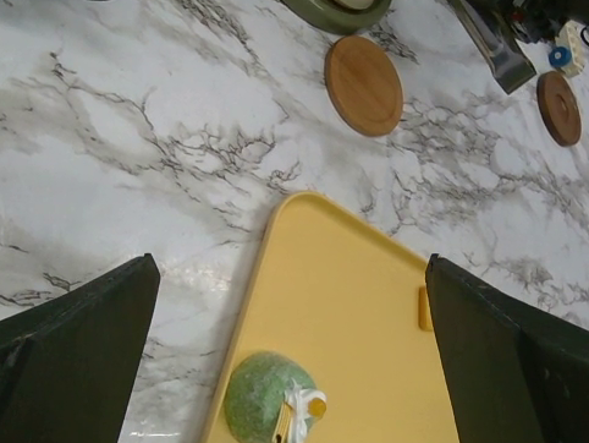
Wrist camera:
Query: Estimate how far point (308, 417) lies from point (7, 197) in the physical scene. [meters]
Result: About 0.198 meters.
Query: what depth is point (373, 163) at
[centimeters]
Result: About 40.5 centimeters.
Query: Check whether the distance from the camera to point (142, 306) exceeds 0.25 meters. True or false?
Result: False.
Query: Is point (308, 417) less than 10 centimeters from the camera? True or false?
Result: False.
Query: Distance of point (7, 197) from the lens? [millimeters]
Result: About 237 millimeters.
